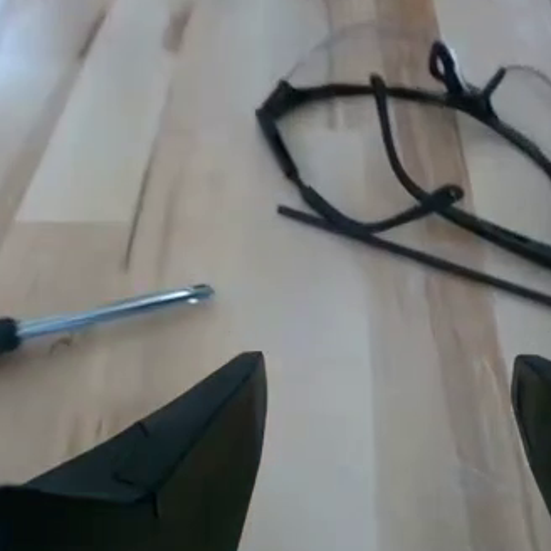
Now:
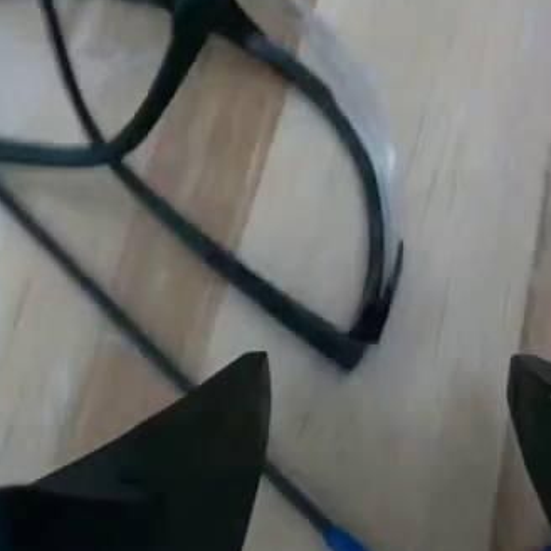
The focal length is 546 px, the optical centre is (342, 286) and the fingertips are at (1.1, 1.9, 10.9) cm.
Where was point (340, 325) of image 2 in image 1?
out of view
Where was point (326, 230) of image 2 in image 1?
[537, 213]
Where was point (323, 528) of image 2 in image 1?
out of view
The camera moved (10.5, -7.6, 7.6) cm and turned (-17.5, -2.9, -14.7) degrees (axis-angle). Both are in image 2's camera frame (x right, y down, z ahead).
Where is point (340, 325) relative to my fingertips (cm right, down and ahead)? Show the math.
Same point in image 1: out of view, so can't triangulate
Depth by eye ≈ 12.6 cm
Right of the camera = (x − centre x) × depth / focal length = (340 − 342) × 12.6 / 546 = 0.0 cm
Down from the camera = (y − centre y) × depth / focal length = (325 − 286) × 12.6 / 546 = 0.9 cm
From the fingertips = (right, down, depth) − fingertips = (0.0, 0.9, 12.6) − (1.1, 1.9, 10.9) = (-1.1, -1.0, 1.7) cm
Would closing now pinch that exact spot? no
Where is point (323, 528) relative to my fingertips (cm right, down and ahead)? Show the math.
Same point in image 1: out of view, so can't triangulate
Depth by eye ≈ 11.2 cm
Right of the camera = (x − centre x) × depth / focal length = (323 − 342) × 11.2 / 546 = -0.4 cm
Down from the camera = (y − centre y) × depth / focal length = (528 − 286) × 11.2 / 546 = 5.0 cm
From the fingertips = (right, down, depth) − fingertips = (-0.4, 5.0, 11.2) − (1.1, 1.9, 10.9) = (-1.5, 3.1, 0.3) cm
Would closing now pinch that exact spot? no
